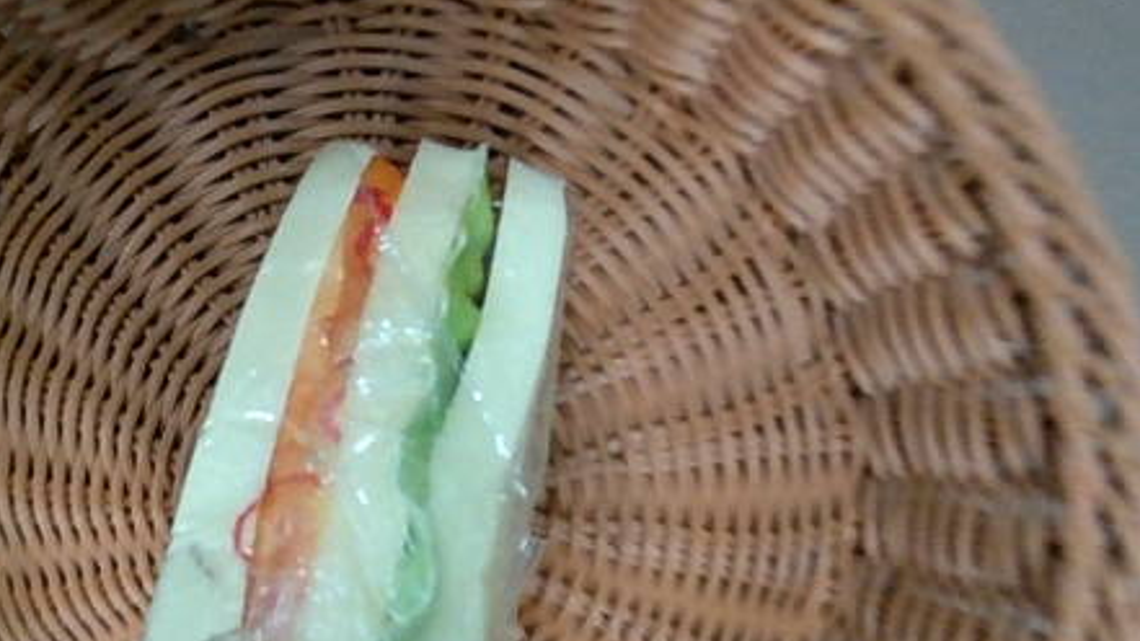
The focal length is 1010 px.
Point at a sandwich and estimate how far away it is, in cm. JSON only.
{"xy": [347, 554], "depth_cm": 13.6}
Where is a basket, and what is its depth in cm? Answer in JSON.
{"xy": [841, 598], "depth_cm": 21.8}
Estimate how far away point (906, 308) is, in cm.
19.4
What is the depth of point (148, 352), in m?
0.23
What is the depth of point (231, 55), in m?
0.22
